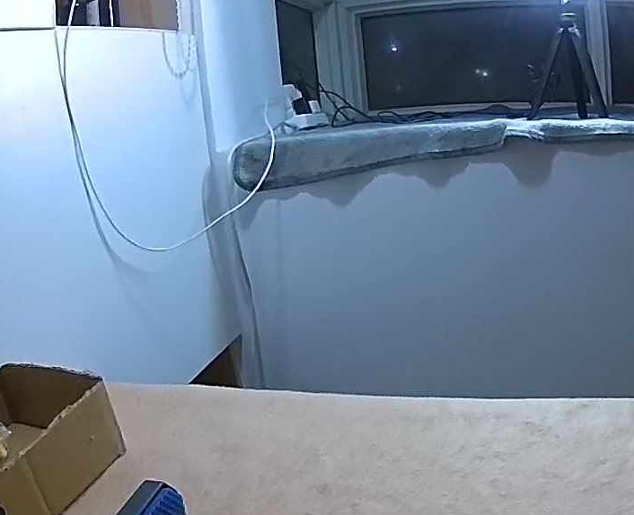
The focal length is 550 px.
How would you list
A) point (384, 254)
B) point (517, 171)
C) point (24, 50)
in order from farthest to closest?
point (384, 254) > point (517, 171) > point (24, 50)

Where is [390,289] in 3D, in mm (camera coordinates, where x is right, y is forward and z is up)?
(112, 846, -49)

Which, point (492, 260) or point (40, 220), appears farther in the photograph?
point (492, 260)

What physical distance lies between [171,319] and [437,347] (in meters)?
0.408

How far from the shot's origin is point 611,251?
0.711m

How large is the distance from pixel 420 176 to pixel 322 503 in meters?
0.560

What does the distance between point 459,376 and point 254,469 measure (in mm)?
549

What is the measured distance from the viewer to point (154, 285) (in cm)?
75.3

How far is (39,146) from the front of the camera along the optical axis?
55.5 centimetres

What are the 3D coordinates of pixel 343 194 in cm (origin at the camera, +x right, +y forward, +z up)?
(3.9, 83.6, 9.6)

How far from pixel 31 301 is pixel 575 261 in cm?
70.5

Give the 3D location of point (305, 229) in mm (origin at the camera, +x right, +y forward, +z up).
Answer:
(-18, 871, 45)

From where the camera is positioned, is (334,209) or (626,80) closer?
(334,209)

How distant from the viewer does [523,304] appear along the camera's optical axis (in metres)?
0.777

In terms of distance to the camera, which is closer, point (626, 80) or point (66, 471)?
point (66, 471)

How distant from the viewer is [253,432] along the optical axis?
1.360 ft

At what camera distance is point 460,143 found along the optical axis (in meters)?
0.754

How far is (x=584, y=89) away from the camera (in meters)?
0.737

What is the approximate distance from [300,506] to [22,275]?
0.396m

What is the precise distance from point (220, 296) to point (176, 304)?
0.424 feet

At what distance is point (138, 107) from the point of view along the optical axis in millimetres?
720

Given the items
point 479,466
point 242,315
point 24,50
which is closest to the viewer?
point 479,466

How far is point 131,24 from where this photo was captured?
85.1cm
